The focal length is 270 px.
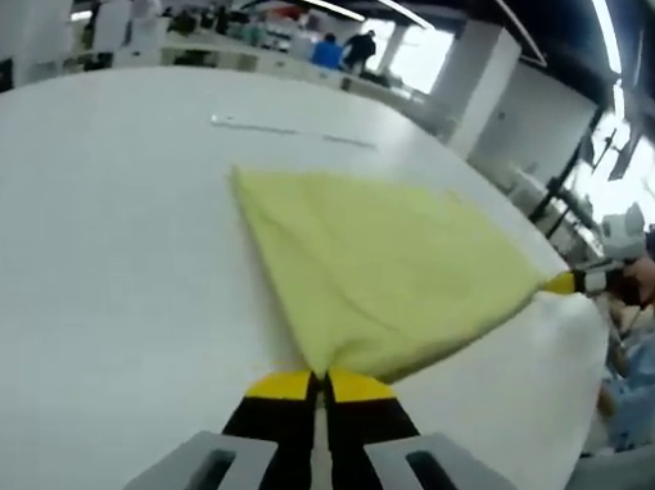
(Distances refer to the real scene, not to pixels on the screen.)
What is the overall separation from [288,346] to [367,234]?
12.7 cm

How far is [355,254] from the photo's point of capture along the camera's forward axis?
0.207m

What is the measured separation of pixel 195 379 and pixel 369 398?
0.084 meters

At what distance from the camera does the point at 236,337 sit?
0.446 feet

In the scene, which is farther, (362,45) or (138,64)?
(362,45)

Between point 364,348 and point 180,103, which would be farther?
point 180,103

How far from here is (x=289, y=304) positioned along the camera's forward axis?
0.154 meters

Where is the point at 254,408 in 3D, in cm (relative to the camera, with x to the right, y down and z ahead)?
(-2.4, 5.5, 7.8)

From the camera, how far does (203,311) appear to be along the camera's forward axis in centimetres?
14.0

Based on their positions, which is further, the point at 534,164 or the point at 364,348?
the point at 534,164

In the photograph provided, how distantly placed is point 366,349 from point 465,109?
15.041 feet

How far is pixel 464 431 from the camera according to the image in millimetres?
128

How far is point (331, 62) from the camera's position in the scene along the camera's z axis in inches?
83.29

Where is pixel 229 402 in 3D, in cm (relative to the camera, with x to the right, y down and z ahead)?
(-4.6, 7.5, 10.8)

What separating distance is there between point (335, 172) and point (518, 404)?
316 millimetres

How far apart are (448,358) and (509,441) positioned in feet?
0.291

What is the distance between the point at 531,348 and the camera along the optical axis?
0.209 metres

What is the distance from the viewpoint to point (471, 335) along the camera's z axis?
0.188 meters

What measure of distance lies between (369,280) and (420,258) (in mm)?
72

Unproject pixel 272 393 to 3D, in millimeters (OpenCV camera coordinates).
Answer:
(-20, 55, 89)

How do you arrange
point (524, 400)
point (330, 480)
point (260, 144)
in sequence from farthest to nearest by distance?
point (260, 144) > point (524, 400) > point (330, 480)

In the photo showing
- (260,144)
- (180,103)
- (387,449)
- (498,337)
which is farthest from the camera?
(180,103)

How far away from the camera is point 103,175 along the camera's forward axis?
19.0 centimetres
